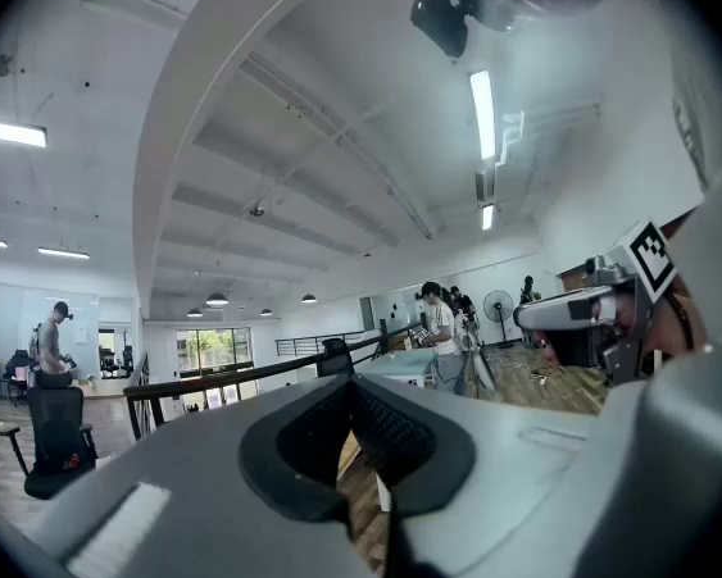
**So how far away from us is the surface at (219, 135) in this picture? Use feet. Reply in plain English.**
Maybe 5.7 ft.

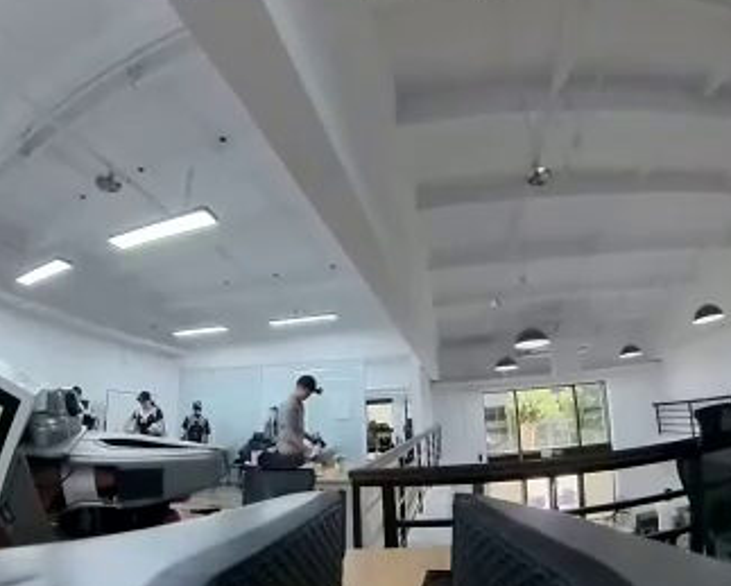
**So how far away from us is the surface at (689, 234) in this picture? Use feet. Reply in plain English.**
Maybe 14.3 ft.

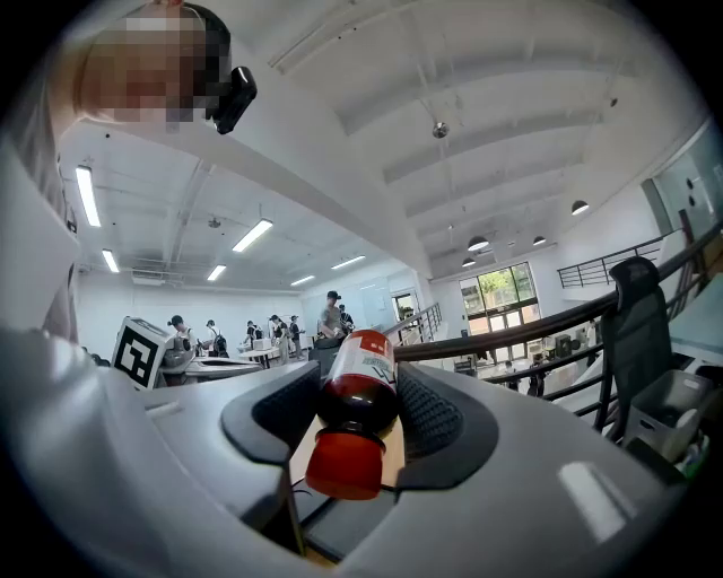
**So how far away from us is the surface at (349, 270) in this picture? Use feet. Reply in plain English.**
Maybe 21.3 ft.

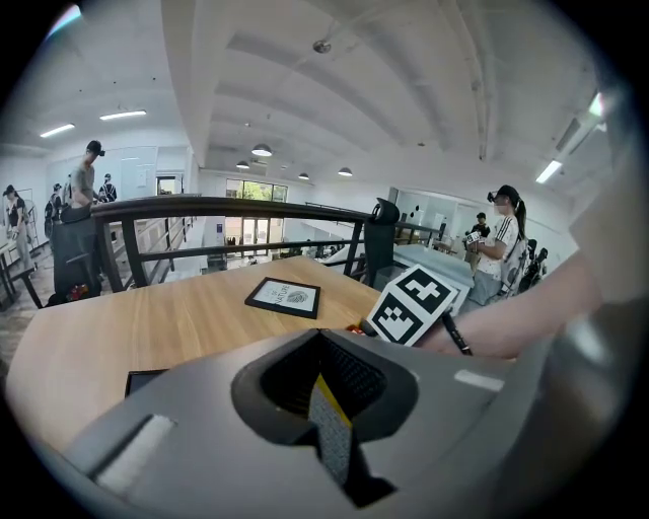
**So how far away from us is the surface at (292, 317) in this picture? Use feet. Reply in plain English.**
Maybe 1.3 ft.

